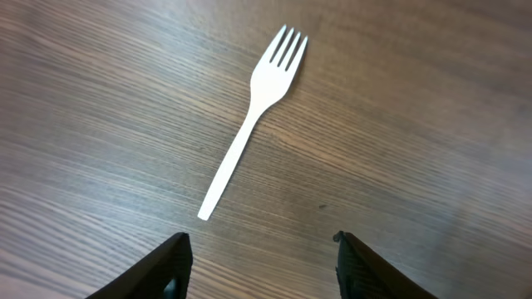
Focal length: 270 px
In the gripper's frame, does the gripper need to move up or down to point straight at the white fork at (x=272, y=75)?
Up.
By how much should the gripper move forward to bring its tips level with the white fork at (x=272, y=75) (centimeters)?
12.5cm.
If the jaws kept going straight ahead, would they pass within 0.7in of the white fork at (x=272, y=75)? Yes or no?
No.
